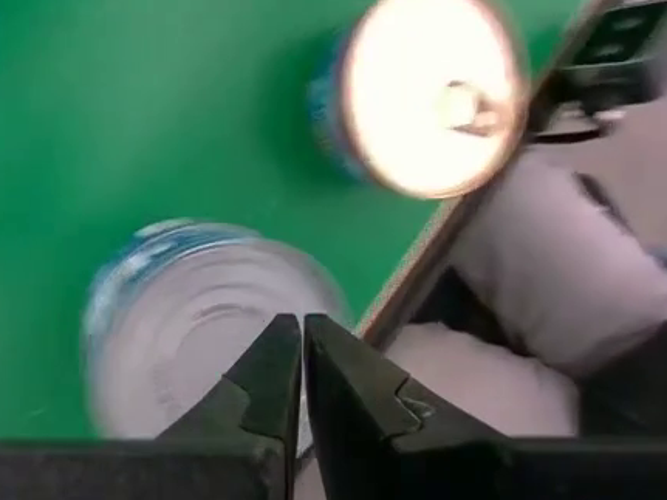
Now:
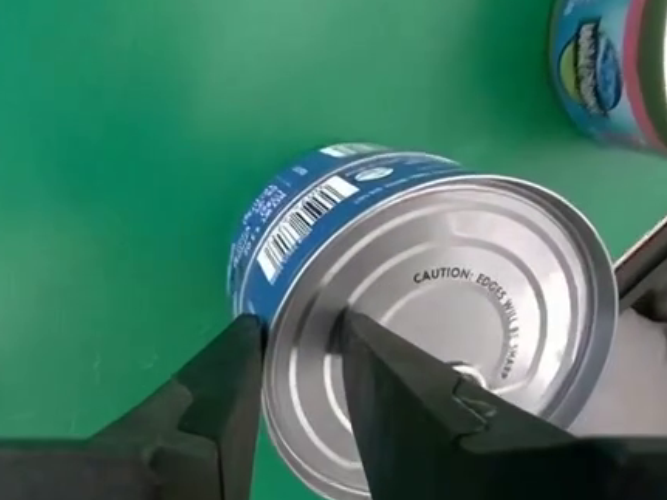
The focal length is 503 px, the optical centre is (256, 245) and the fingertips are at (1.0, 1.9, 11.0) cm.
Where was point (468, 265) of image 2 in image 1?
[233, 301]
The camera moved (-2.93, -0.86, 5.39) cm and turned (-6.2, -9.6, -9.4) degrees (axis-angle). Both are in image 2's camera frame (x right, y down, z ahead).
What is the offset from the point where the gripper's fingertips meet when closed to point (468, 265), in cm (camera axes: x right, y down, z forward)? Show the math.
Match in image 1: (233, 301)
Lens distortion: small
Corrected for the turn = (233, 301) rotated by (6.2, 9.6, 9.4) degrees = (313, 249)
Shift in x = 313 − 468 = -155 px
Pixels from centre = 313 − 256 = 57 px
Depth = (focal length × move right − pixels from centre × move ahead) ÷ shift = (503 × (-2.93) − 57 × 5.39) ÷ (-155) = (-1473.79 − 307.23) ÷ (-155) = -1781.02 ÷ (-155) = 11.5 cm
Right of the camera = (x − centre x) × depth ÷ focal length = (468 − 256) × 11.5 ÷ 503 = 4.8 cm
Down from the camera = (y − centre y) × depth ÷ focal length = (265 − 245) × 11.5 ÷ 503 = 0.5 cm
From the fingertips = (right, down, depth) − fingertips = (4.8, 0.5, 11.5) − (1.0, 1.9, 11.0) = (3.8, -1.4, 0.5) cm
Would the fingertips close on that exact spot? maybe
